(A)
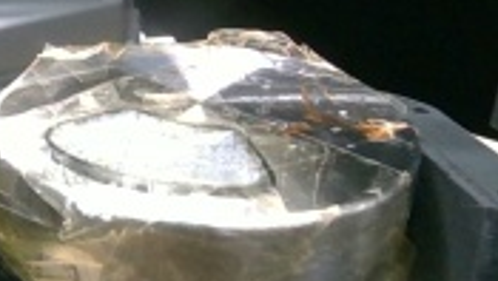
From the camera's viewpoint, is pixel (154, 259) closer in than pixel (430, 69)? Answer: yes
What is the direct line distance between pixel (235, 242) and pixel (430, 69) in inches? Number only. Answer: 44
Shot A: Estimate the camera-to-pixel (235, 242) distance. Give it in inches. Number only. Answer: 3
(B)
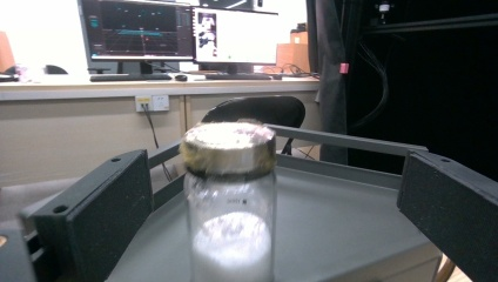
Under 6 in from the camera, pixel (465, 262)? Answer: yes
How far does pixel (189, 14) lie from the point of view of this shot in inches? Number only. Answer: 64
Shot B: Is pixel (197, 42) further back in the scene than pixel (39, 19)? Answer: no
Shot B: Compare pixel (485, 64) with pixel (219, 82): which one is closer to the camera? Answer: pixel (485, 64)
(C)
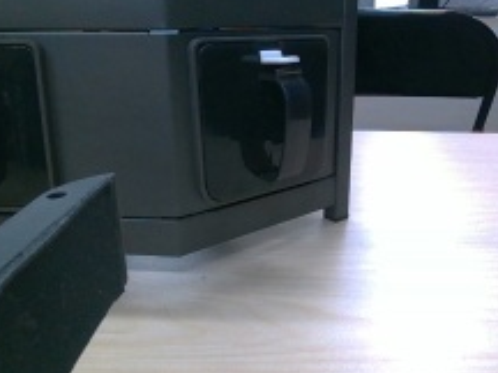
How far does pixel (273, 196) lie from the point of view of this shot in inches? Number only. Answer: 9
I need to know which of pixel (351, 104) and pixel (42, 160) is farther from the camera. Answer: pixel (351, 104)
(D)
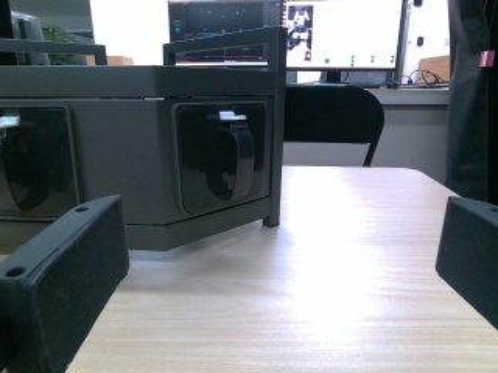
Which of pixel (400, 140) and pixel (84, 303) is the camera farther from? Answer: pixel (400, 140)
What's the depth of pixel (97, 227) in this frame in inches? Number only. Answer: 3
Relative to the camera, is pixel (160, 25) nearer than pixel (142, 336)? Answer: no
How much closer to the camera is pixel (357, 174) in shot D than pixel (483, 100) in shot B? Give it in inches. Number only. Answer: 23
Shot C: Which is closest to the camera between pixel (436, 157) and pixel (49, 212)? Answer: pixel (49, 212)
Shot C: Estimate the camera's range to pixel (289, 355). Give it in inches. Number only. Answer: 6
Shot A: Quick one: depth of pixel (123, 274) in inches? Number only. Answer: 3
